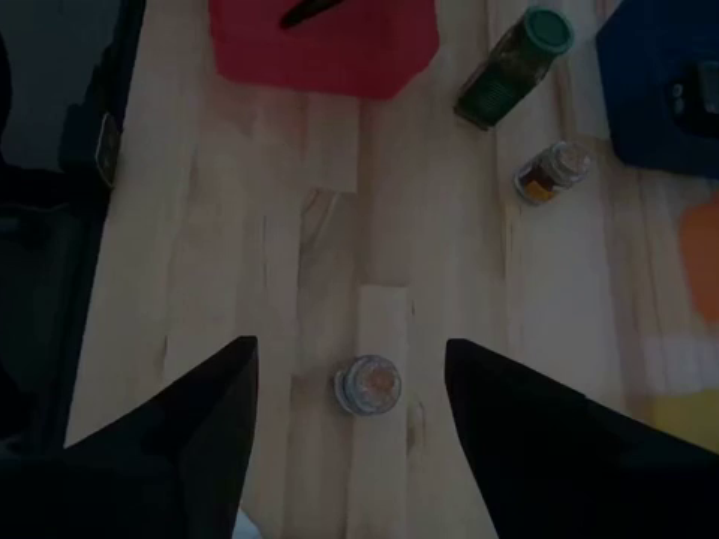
Query: Using screen coordinates where y increases downward, is the dy needed to move a cursor from the small jar at pixel (559,166) to the green-lidded jar at pixel (537,39) negative or positive?
Result: negative
Query: With respect to the green-lidded jar at pixel (537,39), does a leftward slide of the gripper in the camera image move it toward it or away from it?
Result: away from it
